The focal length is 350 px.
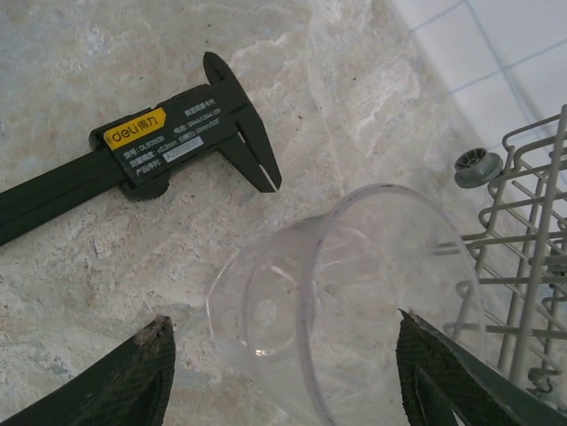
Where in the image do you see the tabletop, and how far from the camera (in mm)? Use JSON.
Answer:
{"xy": [79, 265], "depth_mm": 137}

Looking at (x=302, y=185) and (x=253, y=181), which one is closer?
(x=253, y=181)

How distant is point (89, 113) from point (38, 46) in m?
0.03

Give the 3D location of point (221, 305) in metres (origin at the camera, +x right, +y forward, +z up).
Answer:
(-0.029, 0.166, -0.044)

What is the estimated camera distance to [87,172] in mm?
135

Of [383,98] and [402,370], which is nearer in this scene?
[402,370]

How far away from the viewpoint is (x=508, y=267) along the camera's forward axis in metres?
0.31

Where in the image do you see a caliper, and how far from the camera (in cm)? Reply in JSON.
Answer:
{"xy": [151, 145], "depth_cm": 14.6}

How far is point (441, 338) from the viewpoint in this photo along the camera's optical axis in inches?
3.00

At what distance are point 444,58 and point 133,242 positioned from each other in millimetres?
340

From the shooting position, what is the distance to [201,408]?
0.499ft

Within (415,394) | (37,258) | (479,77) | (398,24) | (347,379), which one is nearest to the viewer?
(415,394)

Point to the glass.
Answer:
(354, 293)

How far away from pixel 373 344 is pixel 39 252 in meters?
0.18

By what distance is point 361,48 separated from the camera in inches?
10.47

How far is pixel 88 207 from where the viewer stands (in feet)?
0.47

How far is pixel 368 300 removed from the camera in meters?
0.21

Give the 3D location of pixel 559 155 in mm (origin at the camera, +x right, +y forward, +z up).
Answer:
(171, 212, 36)

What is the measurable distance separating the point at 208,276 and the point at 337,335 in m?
0.08

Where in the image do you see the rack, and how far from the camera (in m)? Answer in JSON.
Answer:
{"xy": [532, 265], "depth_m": 0.176}

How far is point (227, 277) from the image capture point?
0.560 feet
